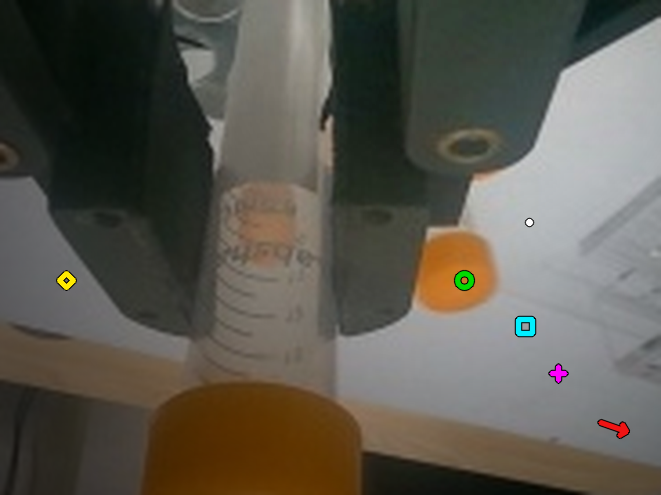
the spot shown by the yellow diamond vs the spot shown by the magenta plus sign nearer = The spot shown by the yellow diamond.
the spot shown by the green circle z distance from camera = 7.6 in.
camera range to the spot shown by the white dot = 14.7 in.
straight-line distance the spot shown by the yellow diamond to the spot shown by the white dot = 9.0 in.
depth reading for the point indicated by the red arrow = 21.7 in.
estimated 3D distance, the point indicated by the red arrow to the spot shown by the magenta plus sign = 4.2 in.
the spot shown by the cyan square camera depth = 17.5 in.
